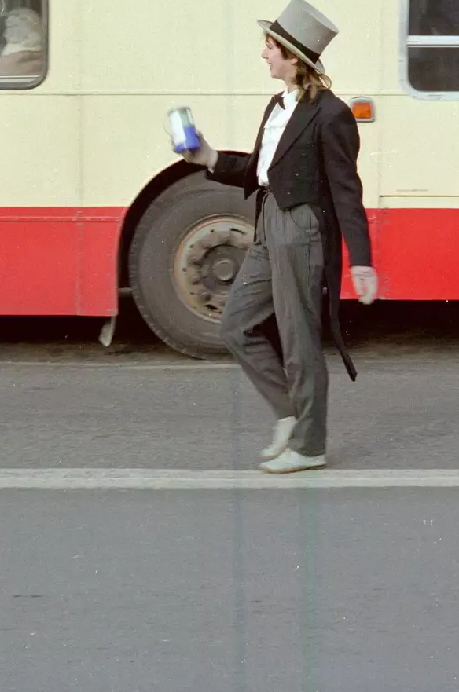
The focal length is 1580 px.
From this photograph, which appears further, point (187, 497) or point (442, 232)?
point (442, 232)

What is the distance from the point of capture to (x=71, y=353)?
29.0 feet

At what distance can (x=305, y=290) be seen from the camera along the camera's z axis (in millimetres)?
6167

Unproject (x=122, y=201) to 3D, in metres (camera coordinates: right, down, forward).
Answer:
(-0.57, -0.77, 8.40)

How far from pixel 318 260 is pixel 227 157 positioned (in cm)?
57

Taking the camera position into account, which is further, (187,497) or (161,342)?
(161,342)

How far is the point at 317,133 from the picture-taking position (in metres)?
5.99

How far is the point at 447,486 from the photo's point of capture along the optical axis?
609 cm

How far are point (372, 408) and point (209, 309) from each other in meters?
1.47

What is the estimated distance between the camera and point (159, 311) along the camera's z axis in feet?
28.1

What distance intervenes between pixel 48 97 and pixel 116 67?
397 millimetres

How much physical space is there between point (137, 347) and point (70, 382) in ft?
3.51

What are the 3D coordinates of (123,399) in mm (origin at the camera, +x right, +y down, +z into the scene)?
(-515, 258, 7645)

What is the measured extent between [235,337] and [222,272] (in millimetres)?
2238

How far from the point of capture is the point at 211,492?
6.01 meters

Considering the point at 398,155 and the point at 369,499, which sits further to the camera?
the point at 398,155

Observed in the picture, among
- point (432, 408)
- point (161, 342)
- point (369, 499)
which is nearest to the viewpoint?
point (369, 499)

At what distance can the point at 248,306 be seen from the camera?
632cm

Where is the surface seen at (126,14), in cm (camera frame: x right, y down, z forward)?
(-54, -174, 824)

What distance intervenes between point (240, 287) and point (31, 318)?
3.89 m

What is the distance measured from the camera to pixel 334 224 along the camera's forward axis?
20.2 ft

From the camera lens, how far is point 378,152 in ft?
27.3

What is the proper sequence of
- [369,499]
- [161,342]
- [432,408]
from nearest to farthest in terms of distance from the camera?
[369,499], [432,408], [161,342]
